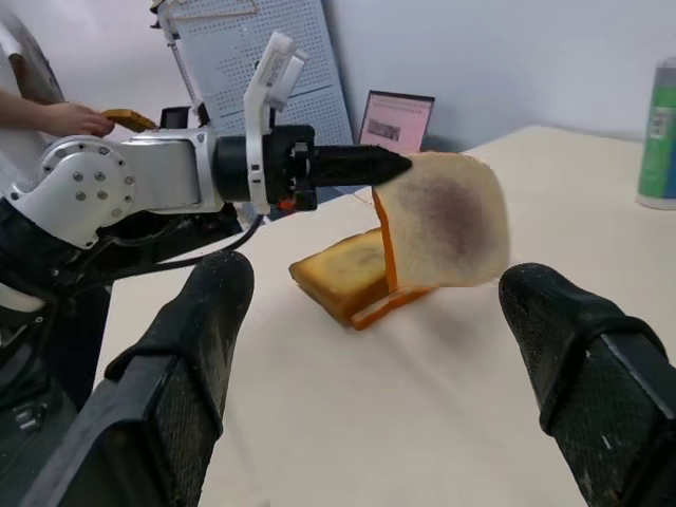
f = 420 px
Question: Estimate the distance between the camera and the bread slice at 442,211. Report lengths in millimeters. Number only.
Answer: 331

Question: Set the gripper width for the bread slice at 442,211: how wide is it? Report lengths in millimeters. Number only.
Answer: 99

